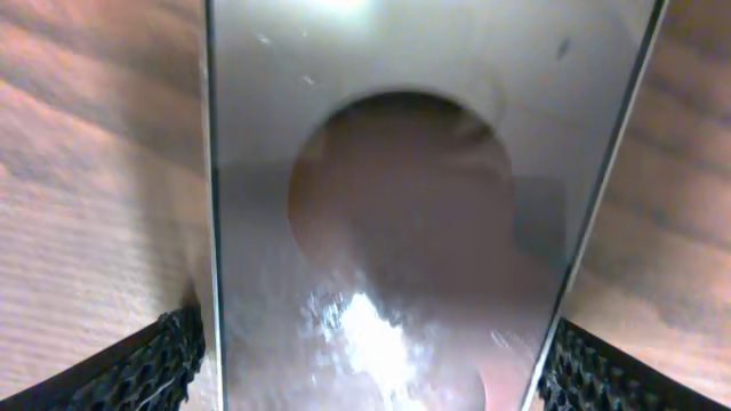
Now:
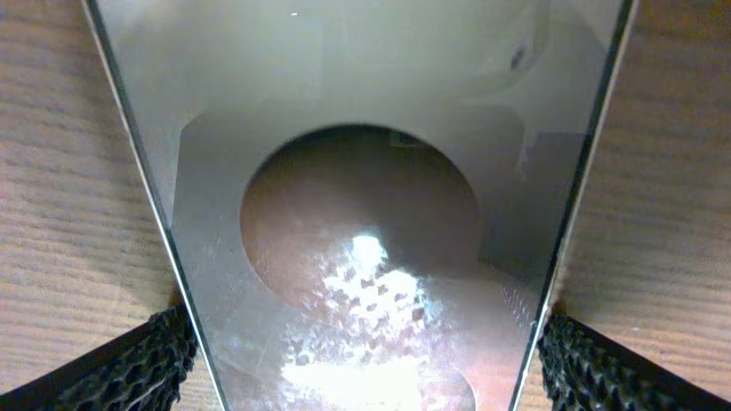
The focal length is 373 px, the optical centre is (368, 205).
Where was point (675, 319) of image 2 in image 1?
out of view
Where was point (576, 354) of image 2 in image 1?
on the gripper
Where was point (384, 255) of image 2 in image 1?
out of view
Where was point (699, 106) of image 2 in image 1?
out of view
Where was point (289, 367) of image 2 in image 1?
out of view
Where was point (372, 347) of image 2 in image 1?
out of view
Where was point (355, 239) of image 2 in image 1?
out of view
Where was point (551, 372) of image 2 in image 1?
on the gripper
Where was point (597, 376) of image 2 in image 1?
on the gripper
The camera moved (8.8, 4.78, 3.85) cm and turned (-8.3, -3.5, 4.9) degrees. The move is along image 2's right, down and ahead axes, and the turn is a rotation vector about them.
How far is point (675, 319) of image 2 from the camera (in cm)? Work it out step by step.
Same point in image 1: out of view, so can't triangulate
Estimated depth ≈ 9.1 cm
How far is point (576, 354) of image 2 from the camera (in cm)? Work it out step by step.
Same point in image 1: it moves with the camera, so can't triangulate
Estimated depth ≈ 8.2 cm
